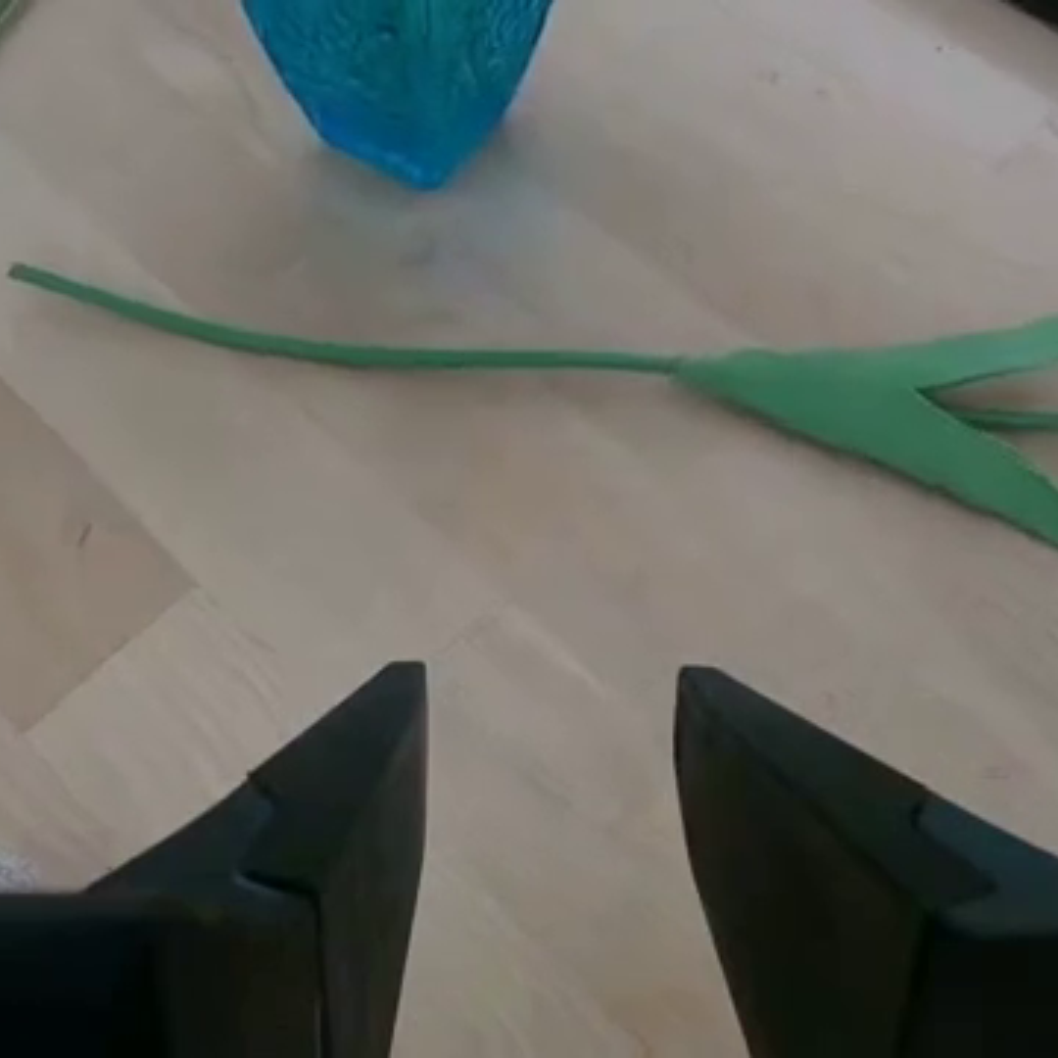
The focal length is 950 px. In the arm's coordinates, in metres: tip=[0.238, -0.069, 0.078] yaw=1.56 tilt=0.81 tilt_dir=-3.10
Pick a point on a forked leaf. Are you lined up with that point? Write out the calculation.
Forked leaf: pixel (936, 383)
Where the gripper would land if it went straight down: (547, 820)
Error right in the image ≈ 0.093 m
Error up in the image ≈ 0.096 m
Image right, in the arm's axes = (cos(yaw), sin(yaw)) = (cos(1.56), sin(1.56)) = (0.011, 1.000)
Image up, in the arm's axes = (-sin(yaw), cos(yaw)) = (-1.000, 0.011)
Move = error right * image right + error up * image up = 0.093 * (0.011, 1.000) + 0.096 * (-1.000, 0.011) = (-0.095, 0.094) m
Goal = tip + move = (0.238, -0.069) + (-0.095, 0.094) = (0.143, 0.025) m
Length of the move = sqrt((-0.095)^2 + 0.094^2) = 0.134 m
Lined up (within 0.02 m)? 0.134 >= 0.02, so no
